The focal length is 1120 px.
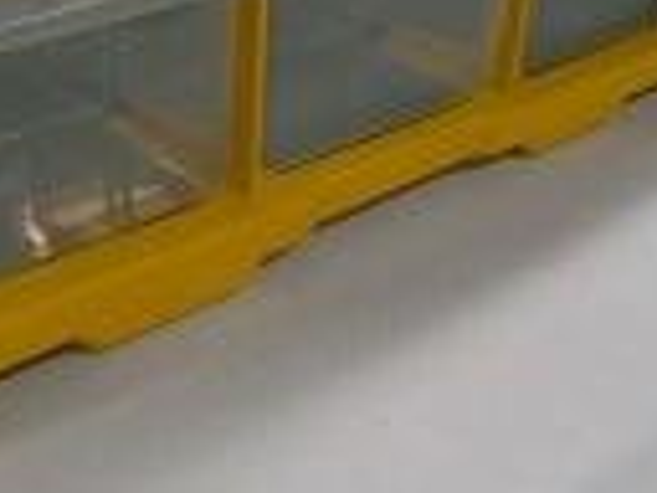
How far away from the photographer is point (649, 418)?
11.50 inches

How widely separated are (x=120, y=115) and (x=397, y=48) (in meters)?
0.107

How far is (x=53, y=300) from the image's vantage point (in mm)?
274

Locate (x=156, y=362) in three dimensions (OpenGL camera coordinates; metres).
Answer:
(-0.046, -0.031, -0.292)

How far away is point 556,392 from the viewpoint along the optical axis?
29.7 centimetres

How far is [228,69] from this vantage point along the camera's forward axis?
301 mm

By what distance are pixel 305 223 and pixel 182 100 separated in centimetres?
5.9

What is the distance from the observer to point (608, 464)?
27.6cm

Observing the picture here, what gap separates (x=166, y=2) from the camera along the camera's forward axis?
0.259m

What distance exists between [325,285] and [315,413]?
0.058m

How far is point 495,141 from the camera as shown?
39.1cm

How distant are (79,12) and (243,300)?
0.107m

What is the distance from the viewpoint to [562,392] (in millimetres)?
297

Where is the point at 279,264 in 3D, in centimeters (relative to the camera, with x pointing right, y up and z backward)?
(-1.5, -0.5, -33.6)

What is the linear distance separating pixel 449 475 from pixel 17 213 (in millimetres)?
123

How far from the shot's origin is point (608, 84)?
42.6 cm

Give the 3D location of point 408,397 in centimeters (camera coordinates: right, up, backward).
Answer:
(2.0, -3.9, -29.0)
